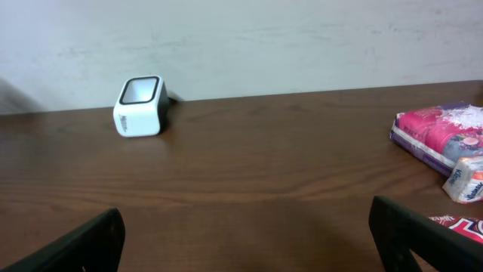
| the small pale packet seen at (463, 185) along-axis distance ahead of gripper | 159 mm |
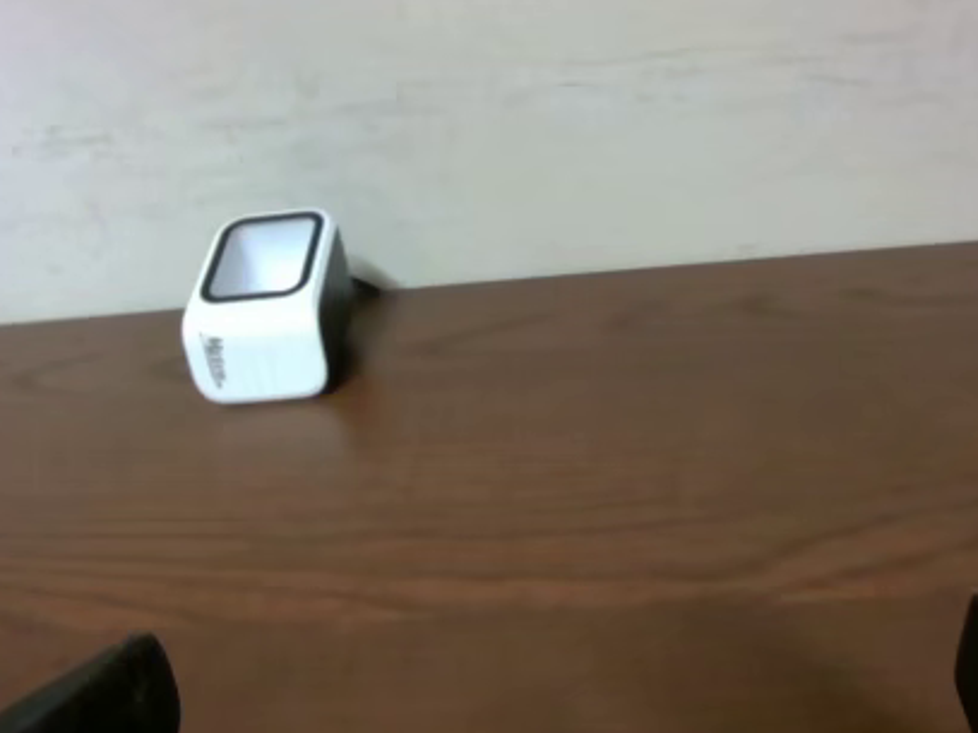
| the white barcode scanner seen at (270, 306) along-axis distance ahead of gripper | 377 mm |
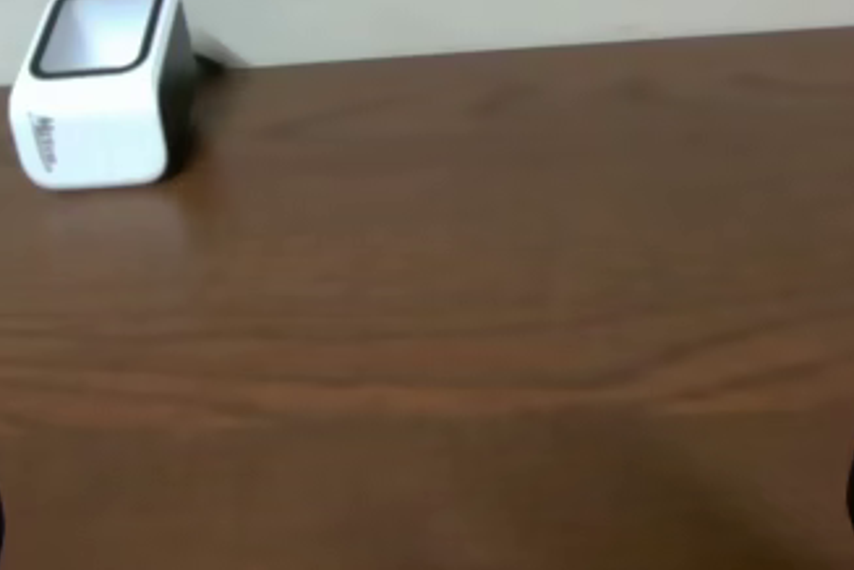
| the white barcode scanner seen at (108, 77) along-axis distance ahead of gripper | 380 mm |
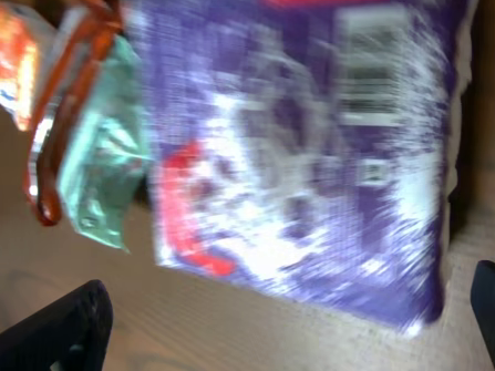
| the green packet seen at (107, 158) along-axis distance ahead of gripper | 119 mm |
